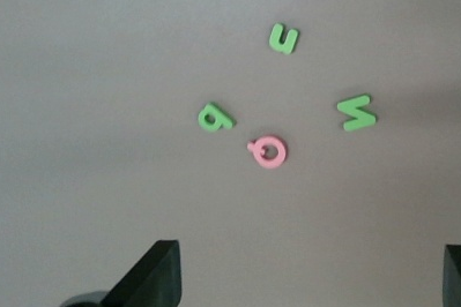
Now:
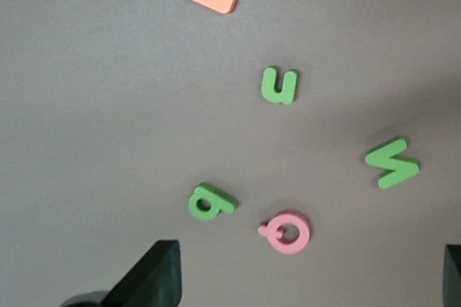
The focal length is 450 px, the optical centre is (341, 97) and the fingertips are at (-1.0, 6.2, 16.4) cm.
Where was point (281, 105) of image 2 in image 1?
[282, 54]
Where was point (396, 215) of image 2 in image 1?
[353, 152]
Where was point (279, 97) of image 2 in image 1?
[282, 47]
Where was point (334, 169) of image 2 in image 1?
[313, 109]
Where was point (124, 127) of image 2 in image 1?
[160, 49]
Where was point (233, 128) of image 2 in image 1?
[243, 65]
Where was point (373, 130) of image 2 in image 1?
[347, 86]
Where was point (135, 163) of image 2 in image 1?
[163, 78]
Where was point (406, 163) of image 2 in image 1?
[366, 114]
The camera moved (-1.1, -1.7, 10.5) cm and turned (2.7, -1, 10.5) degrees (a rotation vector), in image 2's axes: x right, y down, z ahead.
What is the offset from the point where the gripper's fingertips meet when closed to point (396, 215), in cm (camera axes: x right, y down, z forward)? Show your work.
Match in image 1: (353, 152)
Lens distortion: small
Without the rotation = (353, 152) rotated by (-2.7, 1, -10.5) degrees = (373, 170)
Disparity in y = 170 - 215 = -45 px
Pixels from centre = 170 - 97 = 73 px
Depth = (focal length · move down - pixels from centre · move ahead) / disparity = (450 · (-1.7) - 73 · 10.5) / (-45) = (-765 - 766.5) / (-45) = -1531.5 / (-45) = 34.0 cm
Right of the camera = (x - centre x) · depth / focal length = (396 - 341) · 34.0 / 450 = 4.2 cm
Down from the camera = (y - centre y) · depth / focal length = (215 - 97) · 34.0 / 450 = 8.9 cm
Offset = (right, down, depth) - fingertips = (4.2, 8.9, 34.0) - (-1.0, 6.2, 16.4) = (5.2, 2.7, 17.6) cm
Is that point where the fingertips would close? no
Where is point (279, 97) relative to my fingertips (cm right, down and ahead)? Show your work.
Match in image 1: (282, 47)
Lens distortion: small
Without the rotation = (282, 47) rotated by (-2.7, 1, -10.5) degrees = (284, 79)
Disparity in y = 79 - 97 = -18 px
Pixels from centre = 79 - 97 = -18 px
Depth = (focal length · move down - pixels from centre · move ahead) / disparity = (450 · (-1.7) - (-18) · 10.5) / (-18) = (-765 - (-189)) / (-18) = -576 / (-18) = 32.0 cm
Right of the camera = (x - centre x) · depth / focal length = (279 - 341) · 32.0 / 450 = -4.4 cm
Down from the camera = (y - centre y) · depth / focal length = (97 - 97) · 32.0 / 450 = 0.0 cm
Offset = (right, down, depth) - fingertips = (-4.4, 0.0, 32.0) - (-1.0, 6.2, 16.4) = (-3.4, -6.2, 15.6) cm
Is that point where the fingertips would close? no
